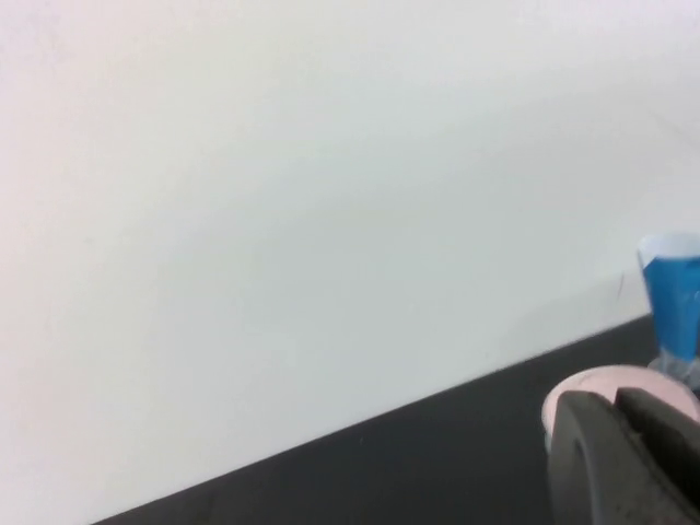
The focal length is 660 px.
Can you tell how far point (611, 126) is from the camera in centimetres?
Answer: About 64.3 cm
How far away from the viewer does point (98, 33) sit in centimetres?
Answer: About 48.2 cm
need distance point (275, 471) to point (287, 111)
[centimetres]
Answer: About 33.4 cm
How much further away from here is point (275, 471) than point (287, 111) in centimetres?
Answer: About 8.8 cm
